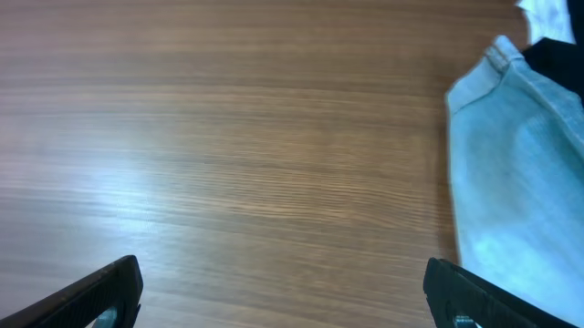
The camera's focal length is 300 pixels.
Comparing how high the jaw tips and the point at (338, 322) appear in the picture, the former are higher.
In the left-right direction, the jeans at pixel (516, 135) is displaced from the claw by 18.2 centimeters to the right.
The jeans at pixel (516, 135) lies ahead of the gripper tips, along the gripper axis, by 15.4 centimeters.
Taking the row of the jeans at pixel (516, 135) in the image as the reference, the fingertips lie below it.
